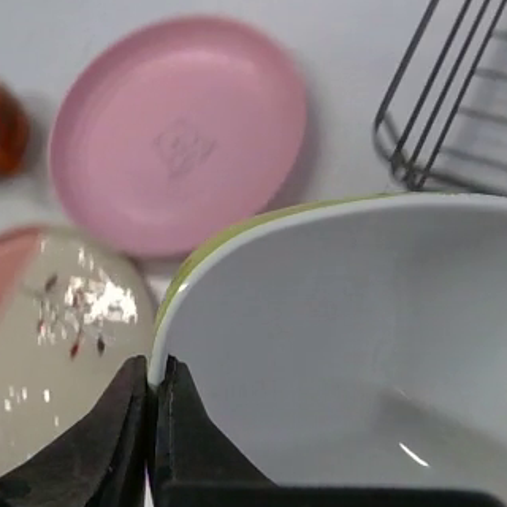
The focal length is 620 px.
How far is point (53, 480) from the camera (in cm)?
7.8
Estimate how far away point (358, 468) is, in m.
0.17
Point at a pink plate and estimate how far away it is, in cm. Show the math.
Pixel: (178, 133)
Edge pixels: (61, 198), (294, 66)
Size in pixels = sqrt((294 - 61)^2 + (198 - 66)^2) = 268 px
Actual size ≈ 20.0 cm
Distance = focal length * actual size / size in pixels = 620 * 20.0 / 268 = 46.3 cm
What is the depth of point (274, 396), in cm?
16.8
